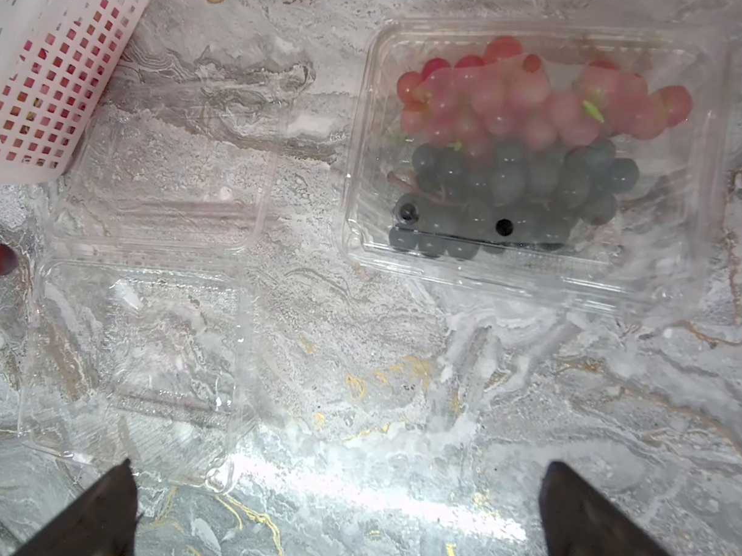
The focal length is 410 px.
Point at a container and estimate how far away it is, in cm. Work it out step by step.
Location: (626, 267)
Edges: (526, 297), (544, 22)
Size in pixels = √((544 - 526)² + (297 - 22)²) = 276 px
True size ≈ 16.6 cm
Depth = focal length · true size / size in pixels = 410 · 16.6 / 276 = 24.7 cm
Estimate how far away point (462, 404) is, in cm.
26.2
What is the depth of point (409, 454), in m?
0.268
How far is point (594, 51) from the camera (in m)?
0.257
